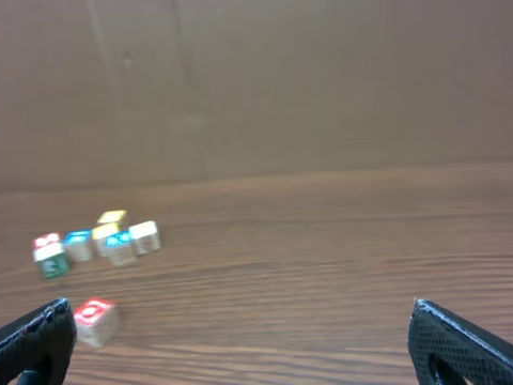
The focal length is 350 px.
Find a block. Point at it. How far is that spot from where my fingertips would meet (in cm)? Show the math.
Where the fingertips would meet: at (238, 318), depth ≈ 9.5 cm
Block: at (96, 316), depth ≈ 32.1 cm
Forward = object depth - fingertip depth = 32.1 - 9.5 = 22.6 cm
Right of the fingertips ≈ -13.3 cm
Down from the fingertips ≈ 8.1 cm
Straight-line distance = √(forward² + right² + down²) = √(22.6² + (-13.3)² + 8.1²) = 27.4 cm
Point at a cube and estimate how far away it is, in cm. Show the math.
Location: (143, 231)
Edge pixels: (141, 224), (149, 251)
Span in the image = √((149 - 141)² + (251 - 224)²) = 28 px
Physical span ≈ 3.6 cm
Depth = focal length × physical span / span in the image = 350 × 3.6 / 28 = 45.0 cm
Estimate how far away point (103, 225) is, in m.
0.488
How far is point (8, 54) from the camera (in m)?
0.606
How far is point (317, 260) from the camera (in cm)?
39.8
